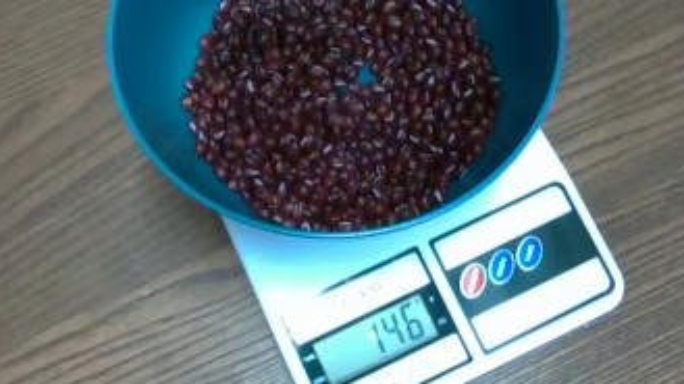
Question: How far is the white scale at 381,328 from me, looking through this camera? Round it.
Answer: 0.30m

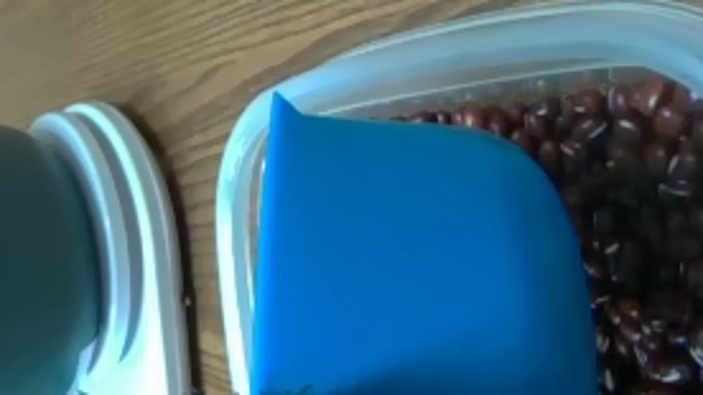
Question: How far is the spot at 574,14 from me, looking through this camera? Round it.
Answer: 0.14m

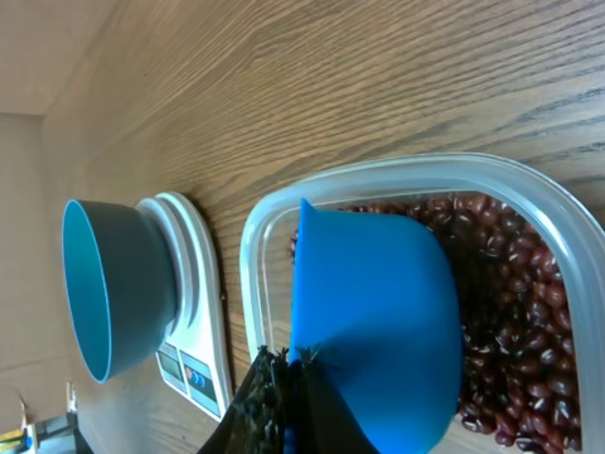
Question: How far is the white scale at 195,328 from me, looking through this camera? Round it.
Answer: 0.38m

